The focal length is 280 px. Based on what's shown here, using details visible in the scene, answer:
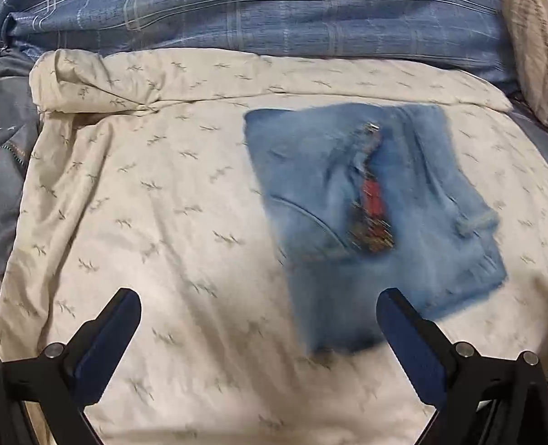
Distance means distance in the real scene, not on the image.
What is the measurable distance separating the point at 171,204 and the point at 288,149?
0.118m

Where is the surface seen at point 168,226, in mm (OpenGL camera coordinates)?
(-94, -4, -235)

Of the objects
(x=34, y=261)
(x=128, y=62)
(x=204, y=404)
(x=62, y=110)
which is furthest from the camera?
(x=128, y=62)

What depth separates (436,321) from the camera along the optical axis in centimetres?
20.1

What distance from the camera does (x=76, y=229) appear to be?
23.5 cm

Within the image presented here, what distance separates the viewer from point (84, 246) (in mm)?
222

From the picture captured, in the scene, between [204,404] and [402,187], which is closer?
[204,404]

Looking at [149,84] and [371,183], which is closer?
[371,183]

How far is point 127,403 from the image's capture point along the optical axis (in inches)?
6.18

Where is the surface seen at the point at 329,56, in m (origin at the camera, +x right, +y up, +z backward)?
(0.093, 0.267, -0.386)

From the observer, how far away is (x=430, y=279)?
0.164 m

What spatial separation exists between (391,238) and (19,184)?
365 mm

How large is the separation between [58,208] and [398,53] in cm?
54.7

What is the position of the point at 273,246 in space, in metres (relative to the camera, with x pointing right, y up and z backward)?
(-0.001, -0.020, -0.231)

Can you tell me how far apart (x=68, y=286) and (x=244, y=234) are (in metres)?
0.174

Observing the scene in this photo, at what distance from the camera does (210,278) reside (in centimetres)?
21.5

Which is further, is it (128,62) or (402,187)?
(128,62)

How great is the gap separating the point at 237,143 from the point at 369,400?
28.0 centimetres

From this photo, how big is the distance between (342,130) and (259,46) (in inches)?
9.97

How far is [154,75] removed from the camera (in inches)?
13.34

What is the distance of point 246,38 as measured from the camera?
356 millimetres

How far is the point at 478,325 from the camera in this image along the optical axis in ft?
0.646

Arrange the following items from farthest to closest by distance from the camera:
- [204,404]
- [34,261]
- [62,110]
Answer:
[62,110]
[34,261]
[204,404]
